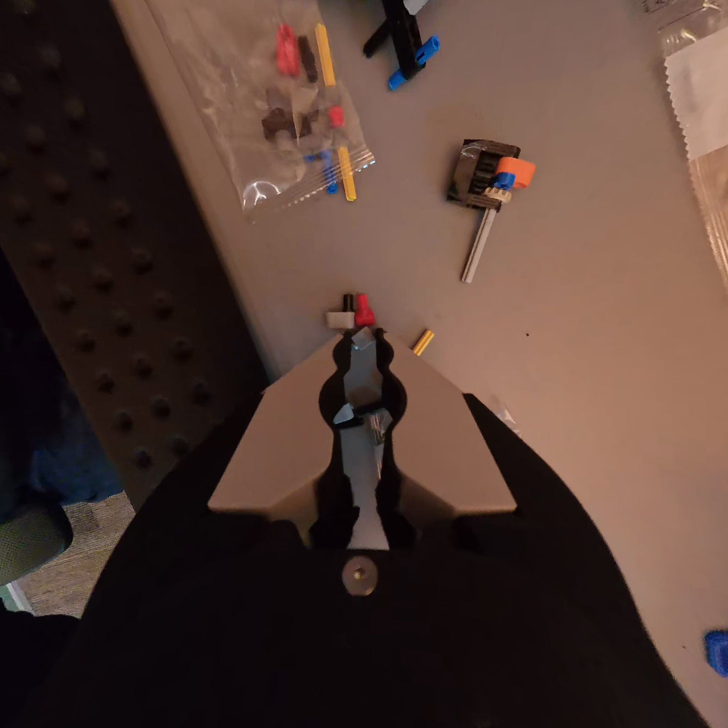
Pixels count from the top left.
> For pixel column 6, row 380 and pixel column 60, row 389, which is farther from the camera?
pixel column 60, row 389
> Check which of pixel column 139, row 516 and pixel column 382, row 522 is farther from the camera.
pixel column 382, row 522
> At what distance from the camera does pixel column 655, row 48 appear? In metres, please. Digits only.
0.123
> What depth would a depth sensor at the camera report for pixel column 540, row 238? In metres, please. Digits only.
0.139
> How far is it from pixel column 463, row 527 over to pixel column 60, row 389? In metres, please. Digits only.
0.359
